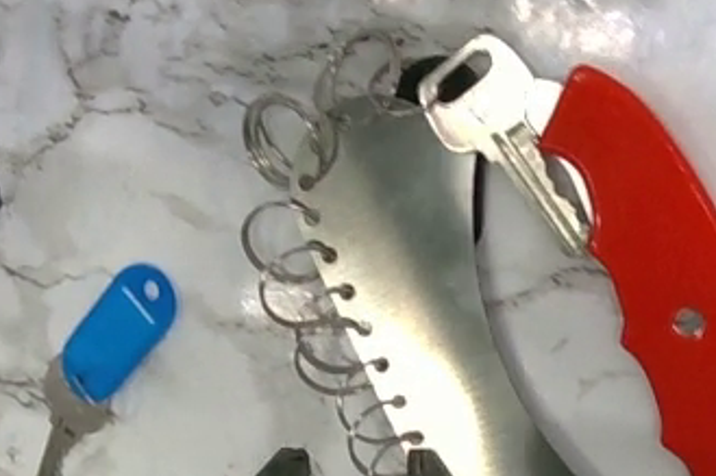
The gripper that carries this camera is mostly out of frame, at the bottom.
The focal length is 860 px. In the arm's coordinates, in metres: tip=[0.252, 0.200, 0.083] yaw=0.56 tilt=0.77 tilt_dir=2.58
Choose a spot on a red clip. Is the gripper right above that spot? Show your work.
Red clip: pixel (680, 331)
Going straight down, the gripper lands at: (475, 385)
Gap right in the image: about 0.048 m
Gap up in the image: about 0.016 m
Image right, in the arm's axes = (cos(yaw), sin(yaw)) = (cos(0.56), sin(0.56)) = (0.847, 0.531)
Image up, in the arm's axes = (-sin(yaw), cos(yaw)) = (-0.531, 0.847)
Move = gap right * image right + gap up * image up = 0.048 * (0.847, 0.531) + 0.016 * (-0.531, 0.847) = (0.032, 0.039) m
Goal = tip + move = (0.252, 0.200) + (0.032, 0.039) = (0.284, 0.239) m
Distance to move = sqrt(0.032^2 + 0.039^2) = 0.050 m
Lined up (within 0.02 m)? 0.050 >= 0.02, so no
